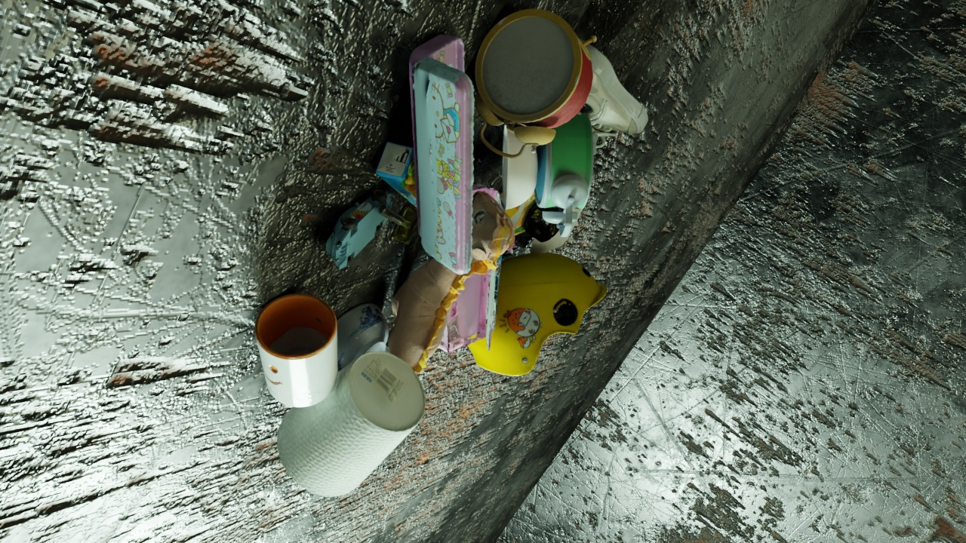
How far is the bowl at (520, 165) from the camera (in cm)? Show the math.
Edge pixels: (507, 128), (507, 210)
Actual size ≈ 10.4 cm
Apparent size = 210 − 128 = 82 px
Focal length ≈ 690 px
Depth = focal length × actual size ÷ apparent size = 690 × 10.4 ÷ 82 = 87.5 cm
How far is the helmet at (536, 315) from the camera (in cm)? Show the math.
Edge pixels: (571, 258), (484, 369)
Actual size ≈ 22.1 cm
Apparent size = √((571 − 484)² + (369 − 258)²) = 141 px
Depth = focal length × actual size ÷ apparent size = 690 × 22.1 ÷ 141 = 108.1 cm
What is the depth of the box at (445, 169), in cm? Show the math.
Edge pixels: (441, 35), (456, 274)
Actual size ≈ 23.9 cm
Apparent size = √((456 − 441)² + (274 − 35)²) = 239 px
Depth = focal length × actual size ÷ apparent size = 690 × 23.9 ÷ 239 = 69.0 cm
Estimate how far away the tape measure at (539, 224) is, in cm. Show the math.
Edge pixels: (549, 208), (540, 242)
Actual size ≈ 5.1 cm
Apparent size = √((549 − 540)² + (242 − 208)²) = 35 px
Depth = focal length × actual size ÷ apparent size = 690 × 5.1 ÷ 35 = 100.5 cm
